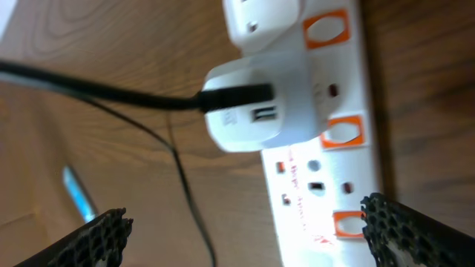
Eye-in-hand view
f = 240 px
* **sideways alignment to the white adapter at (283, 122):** 2 centimetres right
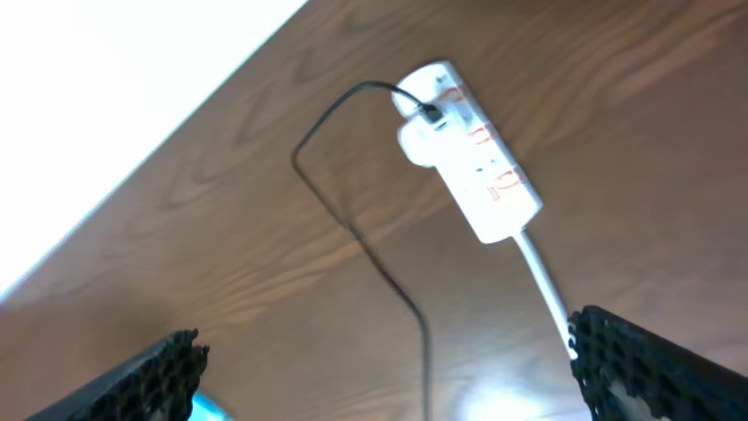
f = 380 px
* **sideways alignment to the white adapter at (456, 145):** 9 centimetres right
